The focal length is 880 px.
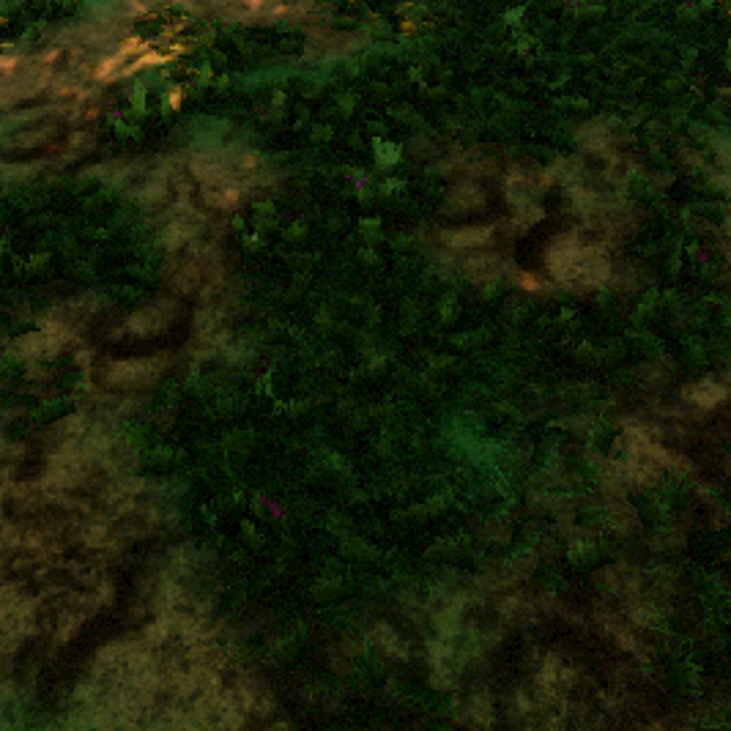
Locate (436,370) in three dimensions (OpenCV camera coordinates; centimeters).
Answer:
(45, 0, 634)

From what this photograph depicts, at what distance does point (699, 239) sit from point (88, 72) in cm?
627

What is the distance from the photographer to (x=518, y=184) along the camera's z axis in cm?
796

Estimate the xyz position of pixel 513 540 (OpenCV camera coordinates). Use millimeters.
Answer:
(815, 990, 5583)

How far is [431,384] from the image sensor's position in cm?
623

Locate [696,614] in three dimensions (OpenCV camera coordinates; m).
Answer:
(1.74, 1.30, 5.38)

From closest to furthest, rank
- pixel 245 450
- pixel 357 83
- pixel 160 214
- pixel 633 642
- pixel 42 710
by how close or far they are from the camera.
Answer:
pixel 42 710, pixel 633 642, pixel 245 450, pixel 160 214, pixel 357 83

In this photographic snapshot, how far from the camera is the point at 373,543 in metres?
5.49

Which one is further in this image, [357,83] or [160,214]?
[357,83]

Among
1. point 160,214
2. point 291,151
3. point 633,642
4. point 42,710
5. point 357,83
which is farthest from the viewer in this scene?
point 357,83

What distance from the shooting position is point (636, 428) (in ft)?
20.4

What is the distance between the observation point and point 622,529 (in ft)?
18.7

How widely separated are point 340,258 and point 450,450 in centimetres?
193

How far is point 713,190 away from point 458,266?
7.93 feet

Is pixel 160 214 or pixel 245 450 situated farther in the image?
pixel 160 214

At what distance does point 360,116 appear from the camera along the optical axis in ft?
27.8

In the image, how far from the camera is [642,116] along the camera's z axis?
8764 millimetres

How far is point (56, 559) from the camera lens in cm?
523

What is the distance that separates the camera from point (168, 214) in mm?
7483

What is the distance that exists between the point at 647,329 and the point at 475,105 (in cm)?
311

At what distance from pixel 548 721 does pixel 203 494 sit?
2.24 metres

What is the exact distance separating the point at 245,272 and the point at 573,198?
9.70 feet

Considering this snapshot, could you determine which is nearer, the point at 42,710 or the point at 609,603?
the point at 42,710
